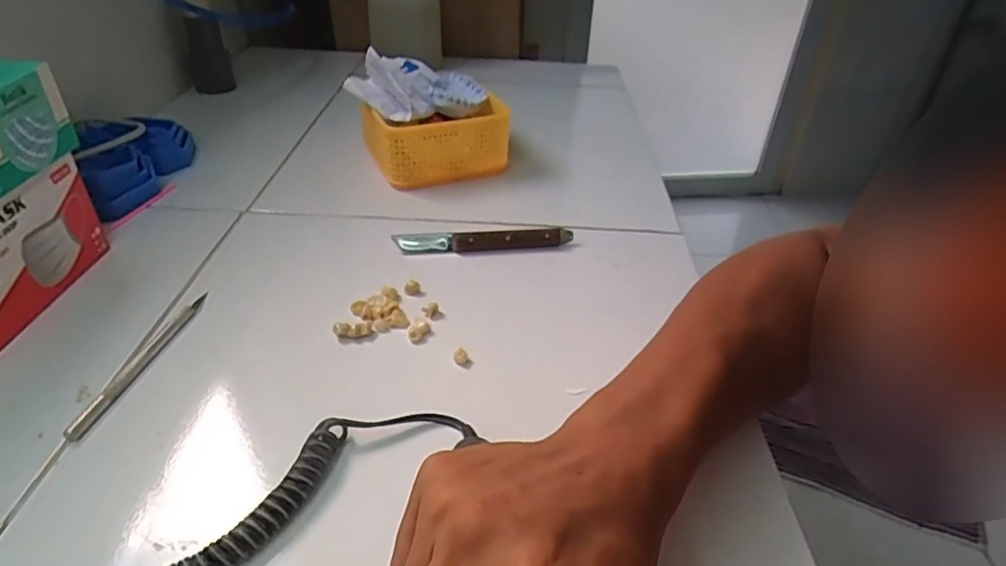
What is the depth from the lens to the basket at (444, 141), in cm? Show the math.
Edges: (365, 143), (510, 131)
Physical size parallel to the image plane ≈ 14.6 cm
Apparent size = √((510 - 365)² + (143 - 131)²) = 145 px
Focal length ≈ 600 px
Depth = focal length · physical size / apparent size = 600 · 14.6 / 145 = 60.4 cm
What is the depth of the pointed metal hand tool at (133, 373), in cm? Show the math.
Edges: (206, 292), (67, 442)
Physical size parallel to the image plane ≈ 13.3 cm
Apparent size = √((206 - 67)² + (442 - 292)²) = 205 px
Depth = focal length · physical size / apparent size = 600 · 13.3 / 205 = 38.9 cm
